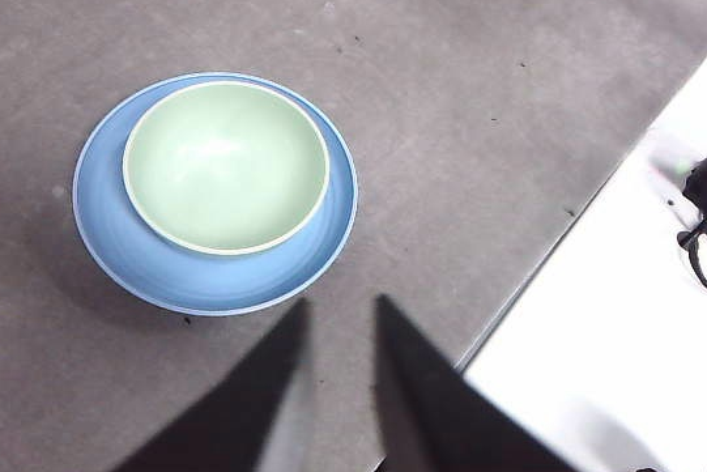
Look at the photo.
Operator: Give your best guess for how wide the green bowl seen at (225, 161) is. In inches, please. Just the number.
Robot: 5.3
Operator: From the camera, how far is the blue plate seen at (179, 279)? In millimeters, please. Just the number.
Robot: 383
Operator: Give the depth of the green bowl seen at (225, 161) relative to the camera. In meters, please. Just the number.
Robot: 0.457
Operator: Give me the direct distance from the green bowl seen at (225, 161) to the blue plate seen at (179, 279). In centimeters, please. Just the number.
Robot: 10.8
